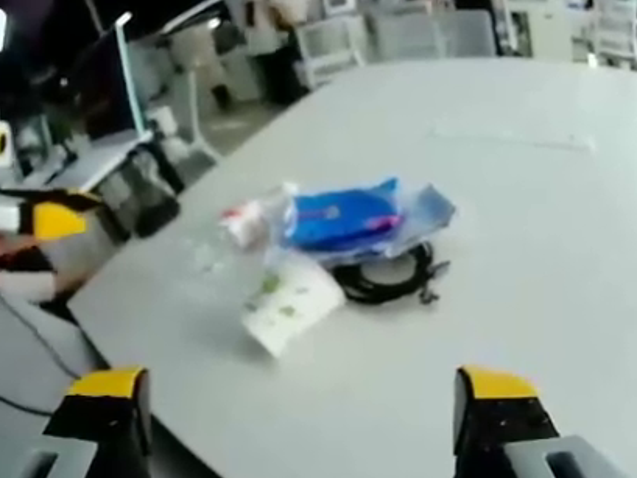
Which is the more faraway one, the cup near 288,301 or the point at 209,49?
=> the point at 209,49
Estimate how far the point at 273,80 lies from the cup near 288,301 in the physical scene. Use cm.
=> about 358.1 cm
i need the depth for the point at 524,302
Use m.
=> about 0.255 m
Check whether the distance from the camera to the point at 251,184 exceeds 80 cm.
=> no
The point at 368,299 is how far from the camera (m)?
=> about 0.304 m
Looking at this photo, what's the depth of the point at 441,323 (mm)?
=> about 272 mm
